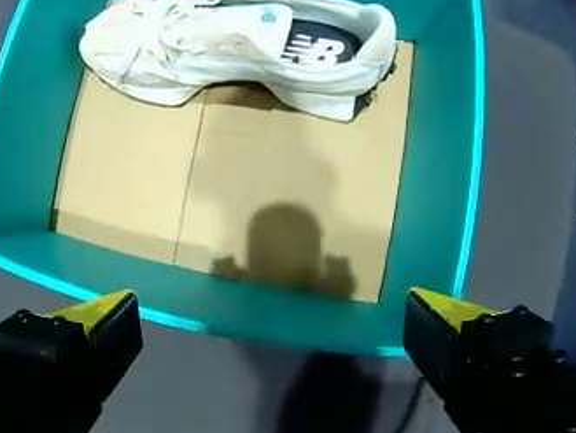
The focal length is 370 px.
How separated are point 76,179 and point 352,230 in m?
0.29

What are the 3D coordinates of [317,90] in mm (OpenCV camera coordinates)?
(25, -104, 294)

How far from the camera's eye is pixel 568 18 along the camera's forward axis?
39.6 centimetres

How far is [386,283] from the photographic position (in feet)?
1.18

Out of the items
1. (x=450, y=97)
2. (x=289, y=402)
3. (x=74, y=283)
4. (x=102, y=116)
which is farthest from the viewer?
(x=289, y=402)

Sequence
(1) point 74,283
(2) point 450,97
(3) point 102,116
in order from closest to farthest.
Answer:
(1) point 74,283 < (2) point 450,97 < (3) point 102,116

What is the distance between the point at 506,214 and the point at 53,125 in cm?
50.5

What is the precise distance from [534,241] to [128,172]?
0.48m

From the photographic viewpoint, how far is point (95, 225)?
34.0 cm

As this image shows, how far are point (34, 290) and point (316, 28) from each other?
40.6 centimetres

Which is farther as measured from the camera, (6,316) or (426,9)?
(6,316)

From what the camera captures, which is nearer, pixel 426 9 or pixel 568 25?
pixel 426 9

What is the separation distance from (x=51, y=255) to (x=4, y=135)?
4.12 inches

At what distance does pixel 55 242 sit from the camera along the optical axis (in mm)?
295

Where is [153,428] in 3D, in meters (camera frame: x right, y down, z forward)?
(-0.149, 0.250, 0.358)

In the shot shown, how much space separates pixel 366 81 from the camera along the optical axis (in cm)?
28.1

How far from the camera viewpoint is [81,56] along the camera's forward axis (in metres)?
0.32

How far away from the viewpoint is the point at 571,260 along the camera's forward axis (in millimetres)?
402

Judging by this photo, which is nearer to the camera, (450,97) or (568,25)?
(450,97)

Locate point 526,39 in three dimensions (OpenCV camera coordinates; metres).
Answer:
(0.331, -0.226, 0.388)

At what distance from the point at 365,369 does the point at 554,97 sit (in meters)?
0.42

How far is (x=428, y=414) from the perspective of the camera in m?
0.39

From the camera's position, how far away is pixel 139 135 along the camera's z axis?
342mm
